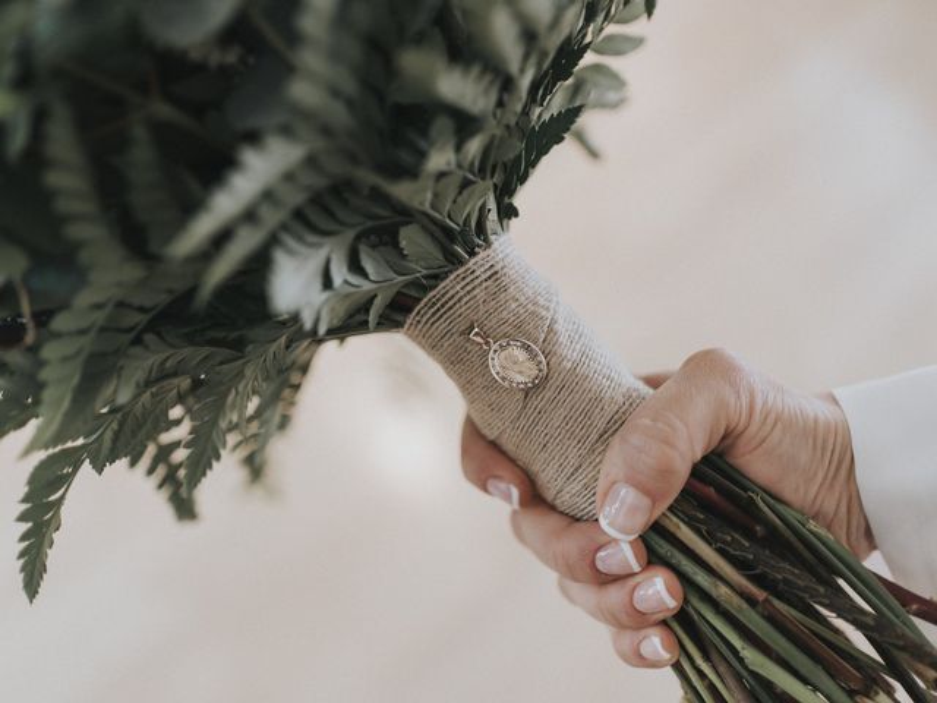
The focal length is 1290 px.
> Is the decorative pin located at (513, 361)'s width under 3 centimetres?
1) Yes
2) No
1)
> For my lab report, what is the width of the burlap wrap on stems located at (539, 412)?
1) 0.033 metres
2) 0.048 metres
2)
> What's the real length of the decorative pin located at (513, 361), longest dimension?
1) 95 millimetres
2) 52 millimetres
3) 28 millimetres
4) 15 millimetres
3)
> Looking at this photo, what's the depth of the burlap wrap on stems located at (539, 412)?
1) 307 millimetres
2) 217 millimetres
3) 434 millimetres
3)
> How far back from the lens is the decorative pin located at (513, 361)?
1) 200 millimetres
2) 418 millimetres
2)
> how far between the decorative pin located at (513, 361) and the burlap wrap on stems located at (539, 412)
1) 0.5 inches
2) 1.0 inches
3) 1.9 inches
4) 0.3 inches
2)
